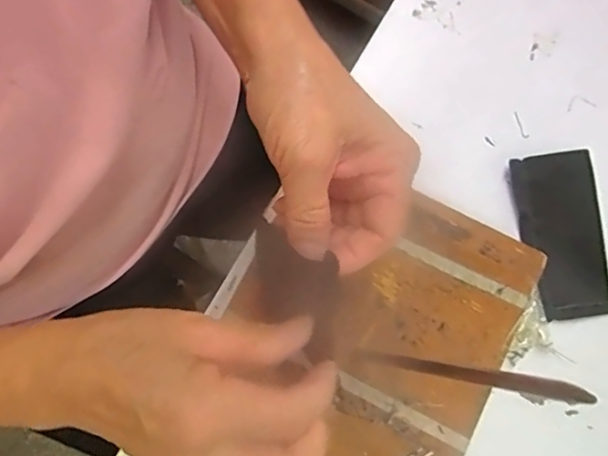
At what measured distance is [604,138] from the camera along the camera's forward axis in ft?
1.349

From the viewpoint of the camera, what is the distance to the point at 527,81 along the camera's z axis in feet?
1.380

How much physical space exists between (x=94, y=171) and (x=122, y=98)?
0.148 ft

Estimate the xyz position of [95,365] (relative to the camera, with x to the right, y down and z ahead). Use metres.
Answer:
(-0.083, 0.054, 0.204)

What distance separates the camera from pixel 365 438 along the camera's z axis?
33.9 cm

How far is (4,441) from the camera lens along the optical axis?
103.6 centimetres

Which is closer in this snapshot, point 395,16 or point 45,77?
point 45,77

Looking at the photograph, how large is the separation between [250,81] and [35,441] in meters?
1.083

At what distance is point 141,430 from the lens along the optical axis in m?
0.197

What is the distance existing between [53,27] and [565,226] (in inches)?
13.60

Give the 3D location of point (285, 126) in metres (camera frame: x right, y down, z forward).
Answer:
(-0.008, -0.042, 0.220)

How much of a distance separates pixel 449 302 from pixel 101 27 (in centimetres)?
27.0

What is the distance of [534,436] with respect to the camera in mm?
363

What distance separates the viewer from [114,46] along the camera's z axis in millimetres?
260

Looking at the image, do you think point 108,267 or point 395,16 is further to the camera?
point 395,16

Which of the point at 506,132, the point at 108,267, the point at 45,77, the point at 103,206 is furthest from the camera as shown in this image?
the point at 506,132

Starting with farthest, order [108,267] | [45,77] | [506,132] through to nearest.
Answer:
[506,132], [108,267], [45,77]

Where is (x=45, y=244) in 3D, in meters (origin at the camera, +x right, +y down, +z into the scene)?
(-0.148, 0.010, 0.293)

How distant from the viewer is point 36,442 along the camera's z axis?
1.038 metres

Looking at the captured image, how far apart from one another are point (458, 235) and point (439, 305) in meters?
0.051

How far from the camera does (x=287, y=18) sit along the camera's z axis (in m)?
0.239

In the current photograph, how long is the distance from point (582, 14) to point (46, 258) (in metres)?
0.439

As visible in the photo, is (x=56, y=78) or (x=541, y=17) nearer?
(x=56, y=78)
